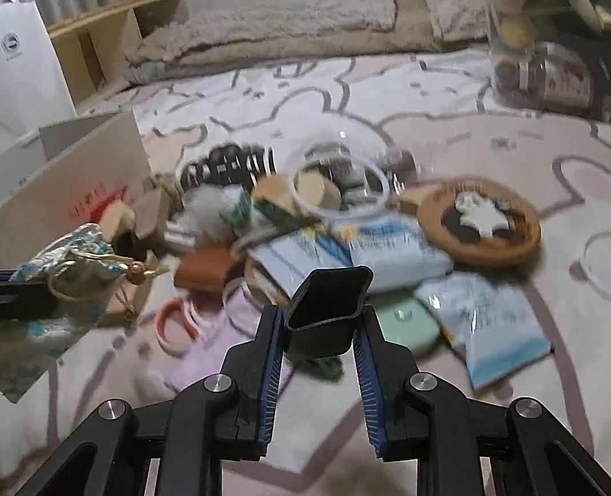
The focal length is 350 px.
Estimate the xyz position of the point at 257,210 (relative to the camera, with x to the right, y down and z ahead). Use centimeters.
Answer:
(-3.7, -2.9, 26.9)

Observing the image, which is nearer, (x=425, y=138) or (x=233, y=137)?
(x=425, y=138)

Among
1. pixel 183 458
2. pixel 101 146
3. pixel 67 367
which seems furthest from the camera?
pixel 101 146

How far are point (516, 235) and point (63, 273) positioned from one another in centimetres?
27.2

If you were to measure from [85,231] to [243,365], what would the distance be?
128 millimetres

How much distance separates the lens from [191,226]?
0.299 meters

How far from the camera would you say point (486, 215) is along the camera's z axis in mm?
234

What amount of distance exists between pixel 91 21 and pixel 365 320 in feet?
3.838

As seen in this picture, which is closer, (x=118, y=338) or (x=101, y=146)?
(x=118, y=338)

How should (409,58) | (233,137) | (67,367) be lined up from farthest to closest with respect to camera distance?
(409,58) → (233,137) → (67,367)

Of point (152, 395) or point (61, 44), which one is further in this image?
point (61, 44)

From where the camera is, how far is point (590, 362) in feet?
0.483

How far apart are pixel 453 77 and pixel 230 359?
615 millimetres

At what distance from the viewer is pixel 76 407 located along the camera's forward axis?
19.4 centimetres

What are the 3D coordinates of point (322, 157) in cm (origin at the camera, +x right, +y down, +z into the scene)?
(1.5, -8.1, 30.6)

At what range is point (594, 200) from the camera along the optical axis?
24.4cm

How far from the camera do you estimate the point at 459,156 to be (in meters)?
0.348

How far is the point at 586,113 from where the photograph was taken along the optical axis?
1.177 feet

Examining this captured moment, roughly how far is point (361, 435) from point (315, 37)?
87.9 cm

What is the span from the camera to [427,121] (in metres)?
0.425

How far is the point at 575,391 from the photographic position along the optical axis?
0.139 m

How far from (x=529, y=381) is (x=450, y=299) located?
0.069 meters

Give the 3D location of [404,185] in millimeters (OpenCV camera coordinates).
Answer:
(85, -54, 291)
